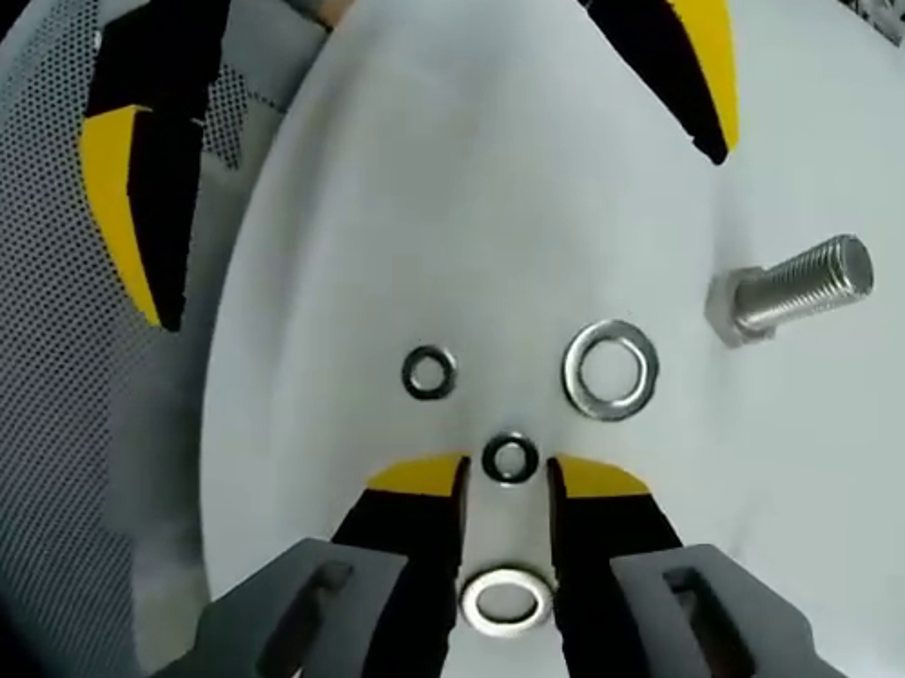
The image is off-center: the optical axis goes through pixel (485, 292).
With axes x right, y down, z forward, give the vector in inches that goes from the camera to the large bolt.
(3.5, 0.1, 4.3)
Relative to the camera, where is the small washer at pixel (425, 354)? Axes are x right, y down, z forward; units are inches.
(-0.9, 0.8, 5.1)
